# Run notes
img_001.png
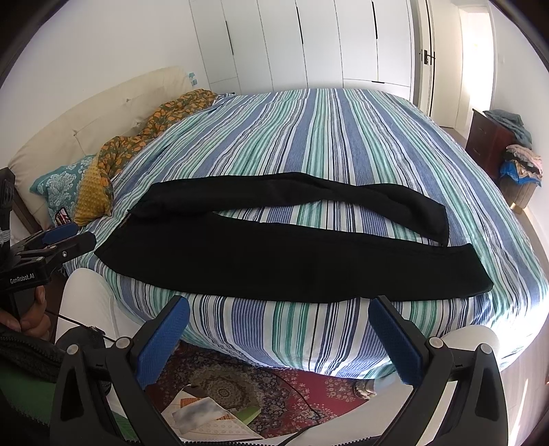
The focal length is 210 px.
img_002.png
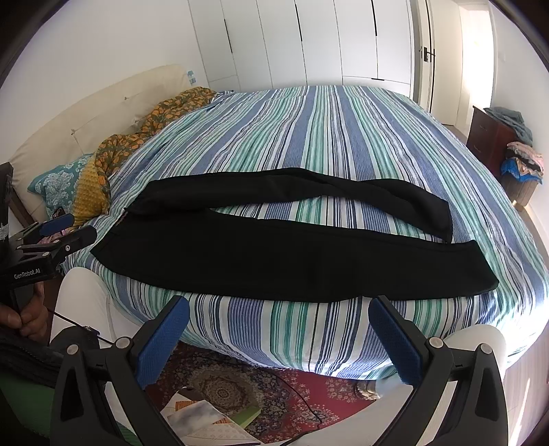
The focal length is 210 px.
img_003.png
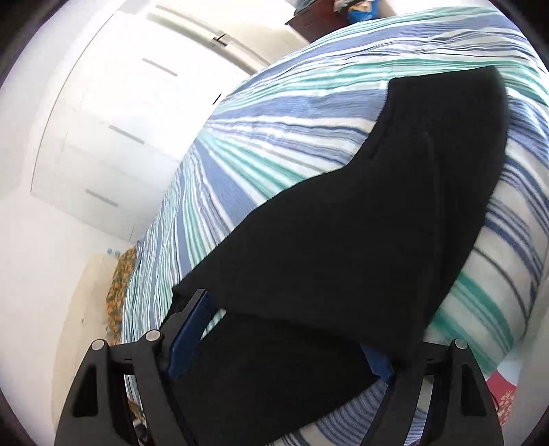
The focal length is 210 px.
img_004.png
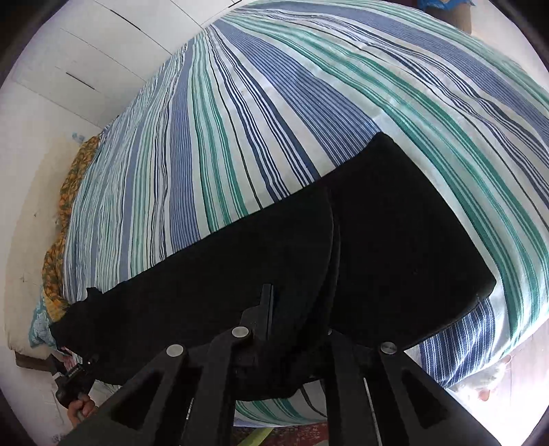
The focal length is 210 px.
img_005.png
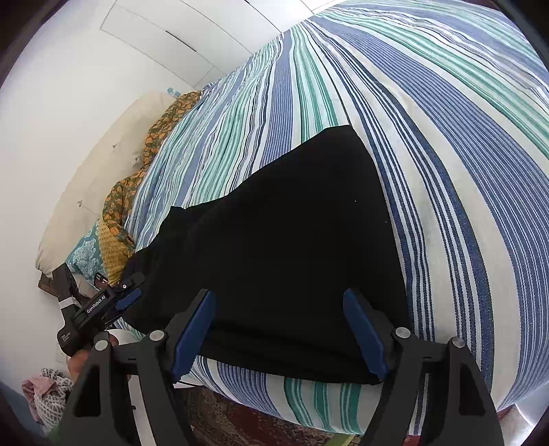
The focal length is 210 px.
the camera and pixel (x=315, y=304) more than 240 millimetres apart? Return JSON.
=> {"value": false}
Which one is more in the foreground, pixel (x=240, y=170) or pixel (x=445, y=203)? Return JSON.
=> {"value": "pixel (x=445, y=203)"}
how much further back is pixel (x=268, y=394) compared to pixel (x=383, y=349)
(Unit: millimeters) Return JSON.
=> {"value_mm": 56}
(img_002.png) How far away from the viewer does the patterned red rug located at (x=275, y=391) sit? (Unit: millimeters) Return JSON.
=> {"value_mm": 579}
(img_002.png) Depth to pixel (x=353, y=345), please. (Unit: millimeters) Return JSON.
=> {"value_mm": 261}
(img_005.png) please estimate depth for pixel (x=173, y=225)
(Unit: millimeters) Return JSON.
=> {"value_mm": 355}
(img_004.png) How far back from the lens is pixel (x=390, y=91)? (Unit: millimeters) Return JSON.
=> {"value_mm": 162}
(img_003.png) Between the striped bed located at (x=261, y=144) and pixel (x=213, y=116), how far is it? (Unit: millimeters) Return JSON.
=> {"value_mm": 1077}
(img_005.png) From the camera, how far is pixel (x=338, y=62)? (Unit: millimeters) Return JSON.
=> {"value_mm": 298}
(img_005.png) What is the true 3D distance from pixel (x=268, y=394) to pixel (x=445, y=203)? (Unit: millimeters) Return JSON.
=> {"value_mm": 175}
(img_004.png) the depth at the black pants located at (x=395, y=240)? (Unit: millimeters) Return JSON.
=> {"value_mm": 118}
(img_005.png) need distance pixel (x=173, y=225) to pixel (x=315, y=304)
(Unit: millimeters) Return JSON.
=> {"value_mm": 318}
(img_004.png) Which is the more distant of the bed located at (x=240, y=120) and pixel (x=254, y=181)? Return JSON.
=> {"value": "bed located at (x=240, y=120)"}
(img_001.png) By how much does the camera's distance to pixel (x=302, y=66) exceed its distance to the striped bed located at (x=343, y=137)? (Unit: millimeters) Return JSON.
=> {"value_mm": 1032}
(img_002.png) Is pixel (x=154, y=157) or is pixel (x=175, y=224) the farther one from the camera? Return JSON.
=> {"value": "pixel (x=154, y=157)"}
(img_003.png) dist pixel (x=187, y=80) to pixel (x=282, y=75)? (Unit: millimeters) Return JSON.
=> {"value_mm": 1855}
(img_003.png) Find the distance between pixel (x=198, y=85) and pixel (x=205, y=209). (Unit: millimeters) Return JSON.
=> {"value_mm": 2015}
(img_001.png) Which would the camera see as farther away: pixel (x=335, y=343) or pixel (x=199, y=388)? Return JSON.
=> {"value": "pixel (x=199, y=388)"}
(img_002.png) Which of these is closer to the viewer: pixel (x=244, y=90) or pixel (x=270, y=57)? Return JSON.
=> {"value": "pixel (x=270, y=57)"}
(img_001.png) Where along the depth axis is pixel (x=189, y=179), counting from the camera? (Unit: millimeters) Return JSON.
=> {"value_mm": 638}
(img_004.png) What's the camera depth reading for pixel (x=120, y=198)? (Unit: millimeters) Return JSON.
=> {"value_mm": 449}
